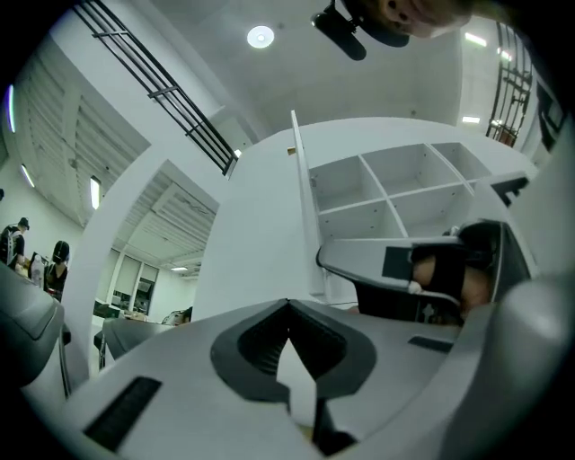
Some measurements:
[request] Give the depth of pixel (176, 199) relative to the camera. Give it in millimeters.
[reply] I'd say 1769 mm.
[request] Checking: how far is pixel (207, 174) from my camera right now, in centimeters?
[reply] Estimated at 150.4 cm.
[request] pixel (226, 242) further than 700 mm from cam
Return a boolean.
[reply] True
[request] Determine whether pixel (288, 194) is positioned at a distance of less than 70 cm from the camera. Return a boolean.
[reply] False
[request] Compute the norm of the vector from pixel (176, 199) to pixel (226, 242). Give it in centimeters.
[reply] I'd say 147.2 cm.
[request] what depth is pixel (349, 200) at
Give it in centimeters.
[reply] Its depth is about 77.4 cm.
